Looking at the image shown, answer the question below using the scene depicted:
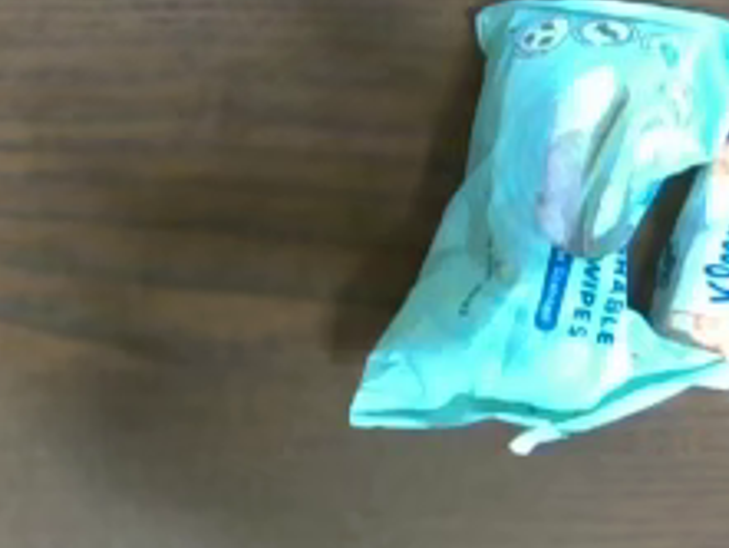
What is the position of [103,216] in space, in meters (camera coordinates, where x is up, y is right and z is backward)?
(0.015, -0.070, -0.279)

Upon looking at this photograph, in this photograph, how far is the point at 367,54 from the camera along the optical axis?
0.977 ft

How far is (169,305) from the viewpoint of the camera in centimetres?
27.4

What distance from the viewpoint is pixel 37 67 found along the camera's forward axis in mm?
290

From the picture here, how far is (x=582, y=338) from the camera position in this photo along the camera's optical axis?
0.235 meters

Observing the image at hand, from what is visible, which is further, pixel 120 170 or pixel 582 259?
pixel 120 170

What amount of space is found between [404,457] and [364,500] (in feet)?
0.047

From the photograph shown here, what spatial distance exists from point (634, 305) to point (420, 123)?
0.240 feet

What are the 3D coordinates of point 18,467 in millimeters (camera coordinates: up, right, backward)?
(-49, -87, -259)

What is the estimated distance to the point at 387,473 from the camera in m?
0.266

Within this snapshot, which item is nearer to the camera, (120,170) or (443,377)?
(443,377)

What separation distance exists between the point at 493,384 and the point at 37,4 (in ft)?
0.546

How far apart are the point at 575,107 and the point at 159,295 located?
11.0 cm

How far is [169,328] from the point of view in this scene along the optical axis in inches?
10.72

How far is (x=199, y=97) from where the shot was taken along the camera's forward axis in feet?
0.955

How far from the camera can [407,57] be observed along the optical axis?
0.979 feet

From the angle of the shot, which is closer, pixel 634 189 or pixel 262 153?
pixel 634 189

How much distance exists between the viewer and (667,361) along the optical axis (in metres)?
0.244

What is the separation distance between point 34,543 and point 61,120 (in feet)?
0.372

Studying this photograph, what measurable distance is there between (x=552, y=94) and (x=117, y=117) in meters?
0.114

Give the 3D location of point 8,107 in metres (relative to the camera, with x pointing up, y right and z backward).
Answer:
(0.046, -0.098, -0.286)

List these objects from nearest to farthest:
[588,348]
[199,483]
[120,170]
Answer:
[588,348] → [199,483] → [120,170]

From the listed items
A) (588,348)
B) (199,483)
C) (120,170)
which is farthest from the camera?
(120,170)
